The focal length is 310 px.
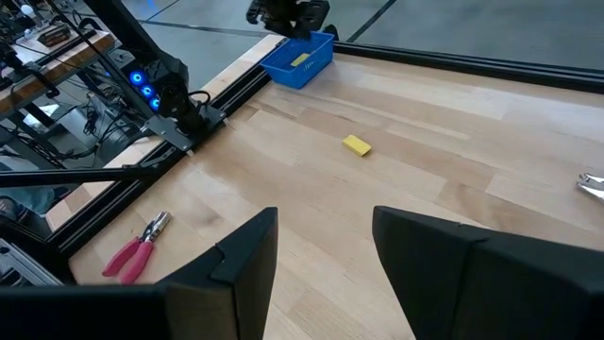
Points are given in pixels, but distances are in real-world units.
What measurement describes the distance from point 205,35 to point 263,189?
339.7 cm

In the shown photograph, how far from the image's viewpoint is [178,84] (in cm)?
59.3

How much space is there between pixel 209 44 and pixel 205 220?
3128 millimetres

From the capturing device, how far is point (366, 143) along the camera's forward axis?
53.6 cm

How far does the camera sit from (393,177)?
1.555ft

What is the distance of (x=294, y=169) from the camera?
546mm

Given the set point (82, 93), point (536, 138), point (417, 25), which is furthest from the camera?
point (82, 93)

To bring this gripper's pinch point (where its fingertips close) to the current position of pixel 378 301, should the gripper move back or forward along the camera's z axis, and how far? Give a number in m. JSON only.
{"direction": "forward", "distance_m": 0.256}

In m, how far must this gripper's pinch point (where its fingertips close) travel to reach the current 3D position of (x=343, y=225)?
0.346

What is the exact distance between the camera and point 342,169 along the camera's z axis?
1.687 feet

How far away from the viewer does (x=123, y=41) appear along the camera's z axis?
52.9 cm

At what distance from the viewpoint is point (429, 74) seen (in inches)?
23.91

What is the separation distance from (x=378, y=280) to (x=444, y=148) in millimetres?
235

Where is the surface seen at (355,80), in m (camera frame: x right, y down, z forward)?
(0.118, -0.191, 0.664)

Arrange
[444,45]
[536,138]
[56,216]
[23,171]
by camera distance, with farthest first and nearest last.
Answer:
1. [444,45]
2. [56,216]
3. [23,171]
4. [536,138]

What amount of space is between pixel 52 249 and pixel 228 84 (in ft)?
1.708

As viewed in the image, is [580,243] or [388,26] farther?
[388,26]

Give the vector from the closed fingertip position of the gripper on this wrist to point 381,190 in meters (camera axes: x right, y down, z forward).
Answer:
(0.112, 0.013, 0.355)

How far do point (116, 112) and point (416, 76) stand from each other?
98.53 inches

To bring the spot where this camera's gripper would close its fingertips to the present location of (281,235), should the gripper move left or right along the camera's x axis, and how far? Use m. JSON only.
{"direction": "left", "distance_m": 0.040}

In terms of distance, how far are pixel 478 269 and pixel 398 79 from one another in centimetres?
62.2

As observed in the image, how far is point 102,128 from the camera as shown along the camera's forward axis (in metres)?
2.345

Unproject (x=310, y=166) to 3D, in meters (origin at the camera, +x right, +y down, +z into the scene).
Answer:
(0.016, -0.004, 0.540)

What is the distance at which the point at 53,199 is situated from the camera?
1943 millimetres

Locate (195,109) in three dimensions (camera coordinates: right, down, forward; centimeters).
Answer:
(-22.6, -12.9, 66.0)

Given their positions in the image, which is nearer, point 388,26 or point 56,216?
point 56,216

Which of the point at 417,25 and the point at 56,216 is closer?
the point at 56,216
